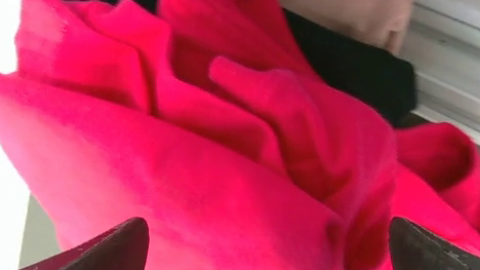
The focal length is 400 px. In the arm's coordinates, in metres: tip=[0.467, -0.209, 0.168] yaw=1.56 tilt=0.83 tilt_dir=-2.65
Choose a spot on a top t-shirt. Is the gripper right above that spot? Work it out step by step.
Top t-shirt: at (227, 189)
Spot straight below the gripper: (267, 226)
Gap right in the picture ~ -0.013 m
Gap up in the picture ~ 0.014 m
Picture right, in the arm's axes = (cos(yaw), sin(yaw)) = (cos(1.56), sin(1.56)) = (0.011, 1.000)
Picture up, in the arm's axes = (-sin(yaw), cos(yaw)) = (-1.000, 0.011)
Move = gap right * picture right + gap up * picture up = -0.013 * (0.011, 1.000) + 0.014 * (-1.000, 0.011) = (-0.014, -0.013) m
Goal = tip + move = (0.467, -0.209) + (-0.014, -0.013) = (0.453, -0.222) m
Distance to move = sqrt((-0.014)**2 + (-0.013)**2) = 0.019 m
Lined up (within 0.02 m)? 0.019 < 0.02, so yes
